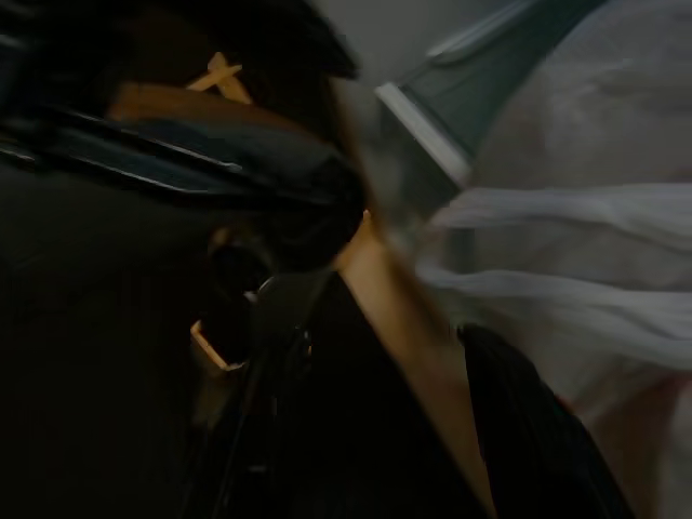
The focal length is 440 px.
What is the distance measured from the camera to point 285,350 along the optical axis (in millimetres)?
96

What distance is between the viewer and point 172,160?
10.1 centimetres

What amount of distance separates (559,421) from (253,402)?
0.05 m

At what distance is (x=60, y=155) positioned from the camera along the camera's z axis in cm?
9.9

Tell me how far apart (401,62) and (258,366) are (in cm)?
25.2

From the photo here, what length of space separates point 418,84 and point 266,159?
9.02 inches

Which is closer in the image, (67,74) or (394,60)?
(67,74)

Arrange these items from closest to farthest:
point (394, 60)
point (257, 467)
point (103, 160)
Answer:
point (257, 467) < point (103, 160) < point (394, 60)

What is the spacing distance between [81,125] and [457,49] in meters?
0.27

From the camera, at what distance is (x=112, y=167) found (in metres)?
0.10

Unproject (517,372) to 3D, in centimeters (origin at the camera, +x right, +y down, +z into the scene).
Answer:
(3.4, 2.3, 8.6)

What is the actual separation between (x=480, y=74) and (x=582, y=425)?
0.28 m

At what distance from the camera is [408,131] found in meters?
0.30

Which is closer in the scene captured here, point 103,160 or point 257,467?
point 257,467

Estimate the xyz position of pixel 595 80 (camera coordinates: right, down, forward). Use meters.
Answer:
(0.102, -0.070, 0.174)

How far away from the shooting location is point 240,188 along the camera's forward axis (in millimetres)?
104

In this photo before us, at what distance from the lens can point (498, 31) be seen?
302mm

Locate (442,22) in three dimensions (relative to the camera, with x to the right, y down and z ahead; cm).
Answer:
(6.3, -14.9, 27.6)

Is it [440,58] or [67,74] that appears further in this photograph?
[440,58]

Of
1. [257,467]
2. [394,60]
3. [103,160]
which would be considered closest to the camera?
[257,467]

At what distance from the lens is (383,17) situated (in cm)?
25.1

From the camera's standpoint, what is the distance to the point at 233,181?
0.10 metres

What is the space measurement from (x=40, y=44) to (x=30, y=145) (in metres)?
0.02
